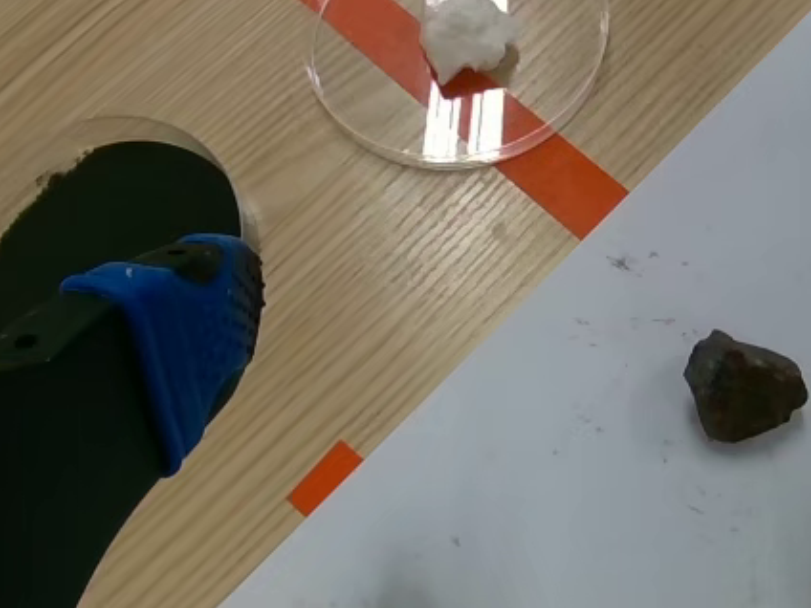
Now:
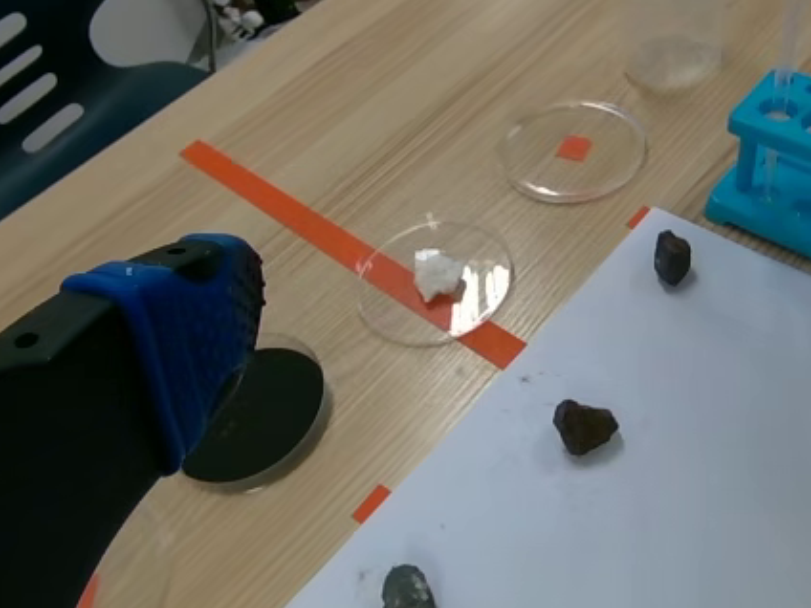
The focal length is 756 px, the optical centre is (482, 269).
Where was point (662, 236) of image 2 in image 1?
out of view
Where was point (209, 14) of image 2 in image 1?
out of view
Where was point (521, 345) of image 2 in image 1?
[617, 192]
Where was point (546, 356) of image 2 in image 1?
[663, 221]
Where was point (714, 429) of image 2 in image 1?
out of view
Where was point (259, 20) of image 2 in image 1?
out of view
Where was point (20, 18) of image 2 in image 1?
out of view
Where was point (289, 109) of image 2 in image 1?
out of view
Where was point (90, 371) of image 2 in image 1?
on the gripper
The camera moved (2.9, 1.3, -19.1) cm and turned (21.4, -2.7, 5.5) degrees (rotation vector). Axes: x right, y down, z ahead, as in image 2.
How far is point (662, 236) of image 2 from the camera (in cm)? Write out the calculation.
Same point in image 1: out of view, so can't triangulate
Estimated depth: about 39.7 cm
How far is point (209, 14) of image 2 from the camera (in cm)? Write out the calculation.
Same point in image 1: out of view, so can't triangulate
Estimated depth: about 185.3 cm
